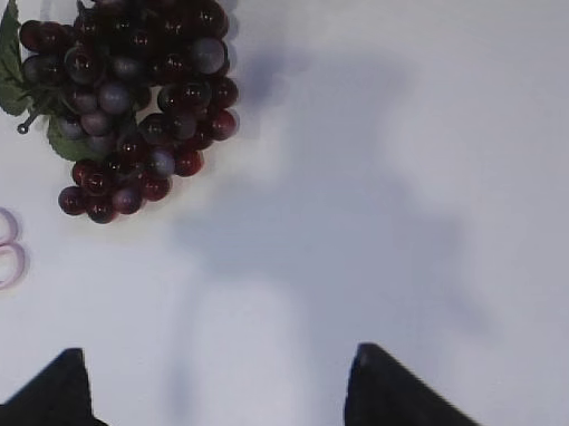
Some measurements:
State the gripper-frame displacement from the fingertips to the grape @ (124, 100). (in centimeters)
4.7 left, 2.1 up, 21.4 forward
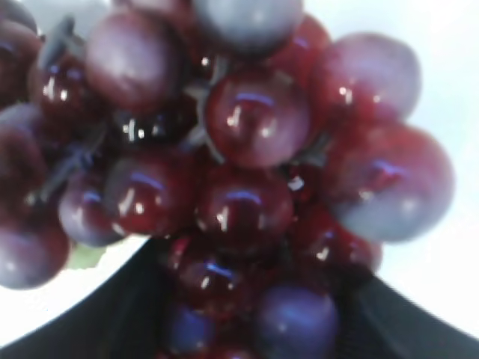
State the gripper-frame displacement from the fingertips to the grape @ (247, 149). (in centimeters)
0.2 right, 4.2 up, 2.3 back
